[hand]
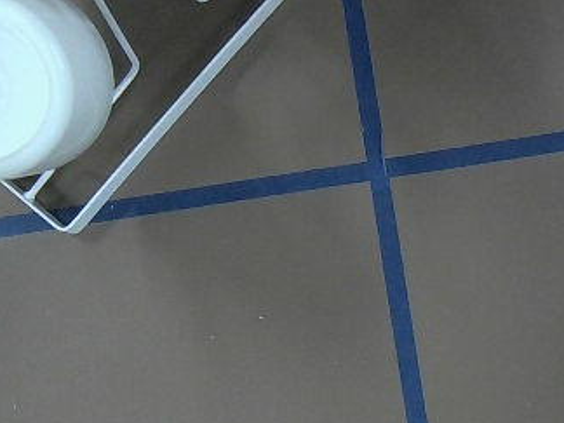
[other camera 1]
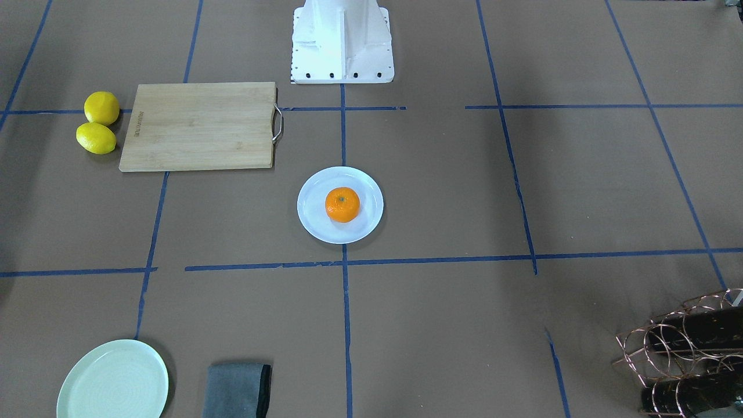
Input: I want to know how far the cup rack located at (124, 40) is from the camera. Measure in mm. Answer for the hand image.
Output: From the lens, the cup rack located at (124, 40) is about 383 millimeters away.
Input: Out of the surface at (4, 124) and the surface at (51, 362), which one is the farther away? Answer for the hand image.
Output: Depth comparison of the surface at (4, 124) and the surface at (51, 362): the farther is the surface at (51, 362).
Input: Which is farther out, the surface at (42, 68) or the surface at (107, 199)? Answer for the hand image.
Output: Of the pair the surface at (42, 68) and the surface at (107, 199), the one farther out is the surface at (107, 199).
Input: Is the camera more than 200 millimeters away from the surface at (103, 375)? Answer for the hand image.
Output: Yes.
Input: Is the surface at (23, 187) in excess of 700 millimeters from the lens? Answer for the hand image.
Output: No.
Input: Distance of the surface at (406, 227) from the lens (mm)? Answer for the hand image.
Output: The surface at (406, 227) is at a depth of 395 millimeters.
